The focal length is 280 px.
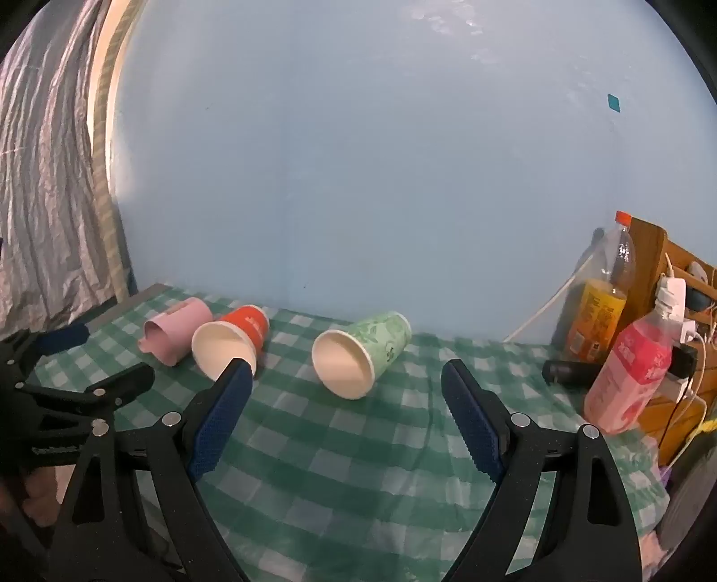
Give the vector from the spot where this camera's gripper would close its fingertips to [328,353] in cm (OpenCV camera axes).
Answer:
(-2.5, 4.0, 20.2)

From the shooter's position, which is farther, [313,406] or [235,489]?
[313,406]

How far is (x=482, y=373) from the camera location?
1.160 feet

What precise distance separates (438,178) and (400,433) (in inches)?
13.25

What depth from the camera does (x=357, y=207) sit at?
1.339 feet

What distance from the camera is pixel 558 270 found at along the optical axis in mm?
359

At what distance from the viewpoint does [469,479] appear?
0.202 metres

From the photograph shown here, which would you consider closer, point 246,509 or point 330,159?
point 246,509

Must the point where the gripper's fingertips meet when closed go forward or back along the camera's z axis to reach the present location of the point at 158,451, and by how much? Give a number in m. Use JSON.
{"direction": "back", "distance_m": 0.076}

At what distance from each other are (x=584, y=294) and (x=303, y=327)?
1.577 feet

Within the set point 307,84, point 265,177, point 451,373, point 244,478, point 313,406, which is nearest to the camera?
point 451,373

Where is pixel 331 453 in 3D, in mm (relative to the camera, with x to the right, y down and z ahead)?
(-16, 160, 239)

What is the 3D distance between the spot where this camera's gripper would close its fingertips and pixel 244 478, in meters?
0.181

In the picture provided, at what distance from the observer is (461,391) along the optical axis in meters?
0.090

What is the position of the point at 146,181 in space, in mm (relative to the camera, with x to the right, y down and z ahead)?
(-475, -258, 484)

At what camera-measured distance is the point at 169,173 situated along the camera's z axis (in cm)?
46.2

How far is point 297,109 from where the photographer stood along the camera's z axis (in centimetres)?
36.3

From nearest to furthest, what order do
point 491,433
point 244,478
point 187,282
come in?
point 491,433 → point 244,478 → point 187,282

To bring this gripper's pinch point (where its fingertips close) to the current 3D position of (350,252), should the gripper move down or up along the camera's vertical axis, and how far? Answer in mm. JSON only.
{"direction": "up", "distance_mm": 99}

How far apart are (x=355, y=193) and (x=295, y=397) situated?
29.9 centimetres

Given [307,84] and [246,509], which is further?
[307,84]

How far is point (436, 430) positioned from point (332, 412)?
117 mm

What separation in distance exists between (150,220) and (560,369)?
33.91 inches

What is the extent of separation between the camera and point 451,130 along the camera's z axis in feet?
1.069

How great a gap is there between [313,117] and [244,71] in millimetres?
179

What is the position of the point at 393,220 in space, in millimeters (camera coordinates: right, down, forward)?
(68, -106, 403)

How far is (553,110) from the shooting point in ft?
0.855
